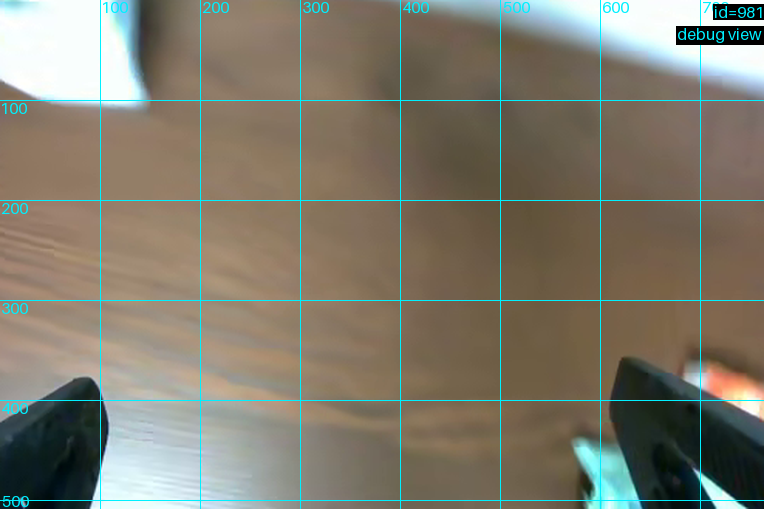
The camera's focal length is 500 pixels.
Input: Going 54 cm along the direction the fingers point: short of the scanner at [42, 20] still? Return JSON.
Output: {"answer": false}
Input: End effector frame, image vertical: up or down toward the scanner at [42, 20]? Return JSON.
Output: {"answer": "up"}
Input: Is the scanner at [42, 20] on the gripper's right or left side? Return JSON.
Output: {"answer": "left"}
